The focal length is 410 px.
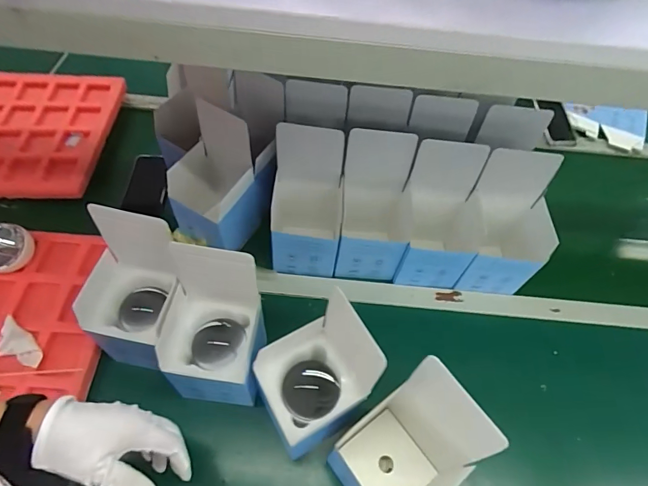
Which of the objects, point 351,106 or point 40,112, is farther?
point 40,112

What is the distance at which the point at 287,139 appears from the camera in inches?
23.71

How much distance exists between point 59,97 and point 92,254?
472mm

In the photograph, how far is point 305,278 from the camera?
0.713 metres

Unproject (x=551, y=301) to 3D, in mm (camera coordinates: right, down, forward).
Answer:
(399, 102, 716)

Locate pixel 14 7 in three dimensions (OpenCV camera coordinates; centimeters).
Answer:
(-26.4, -20.1, 34.8)

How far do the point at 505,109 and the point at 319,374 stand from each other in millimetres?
497

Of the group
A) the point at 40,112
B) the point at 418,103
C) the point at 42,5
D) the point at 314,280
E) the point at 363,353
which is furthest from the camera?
the point at 40,112

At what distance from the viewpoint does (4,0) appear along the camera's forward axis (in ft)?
1.123

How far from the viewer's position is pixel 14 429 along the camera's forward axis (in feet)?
1.167

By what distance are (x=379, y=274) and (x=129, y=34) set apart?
498 millimetres

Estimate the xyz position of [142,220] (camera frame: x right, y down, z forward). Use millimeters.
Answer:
(-209, -26, 470)

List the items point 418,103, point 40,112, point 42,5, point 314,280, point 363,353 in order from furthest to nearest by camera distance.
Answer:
1. point 40,112
2. point 314,280
3. point 418,103
4. point 363,353
5. point 42,5

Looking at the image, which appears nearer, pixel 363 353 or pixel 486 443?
pixel 486 443

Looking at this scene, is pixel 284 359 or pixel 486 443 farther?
pixel 284 359

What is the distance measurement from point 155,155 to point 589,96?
0.744 meters

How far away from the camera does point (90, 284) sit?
1.816 ft

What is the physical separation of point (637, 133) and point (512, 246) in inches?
22.57

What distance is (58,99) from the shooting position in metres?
0.922

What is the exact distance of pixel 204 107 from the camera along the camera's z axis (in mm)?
614

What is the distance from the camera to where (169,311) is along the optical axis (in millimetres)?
529

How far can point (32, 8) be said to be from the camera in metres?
0.352

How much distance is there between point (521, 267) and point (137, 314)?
0.575 meters
